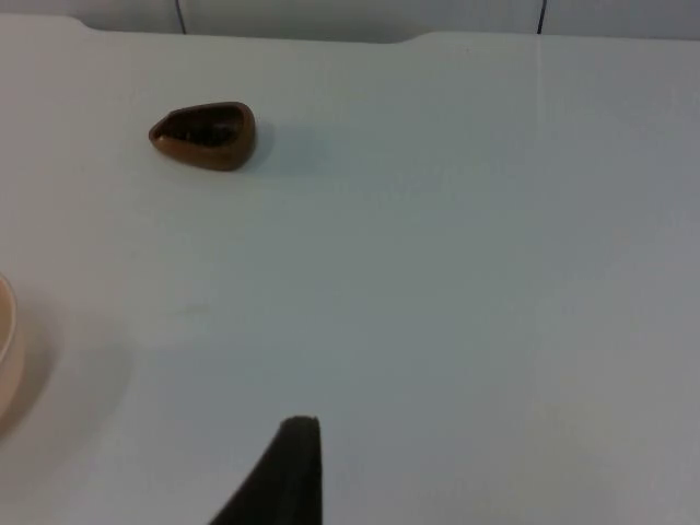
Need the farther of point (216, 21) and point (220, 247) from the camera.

Point (216, 21)

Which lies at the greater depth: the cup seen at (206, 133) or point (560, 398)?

The cup seen at (206, 133)

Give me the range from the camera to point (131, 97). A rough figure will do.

67 cm

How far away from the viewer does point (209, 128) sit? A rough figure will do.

60 cm

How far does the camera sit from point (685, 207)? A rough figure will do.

54 cm

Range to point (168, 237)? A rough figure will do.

54 cm

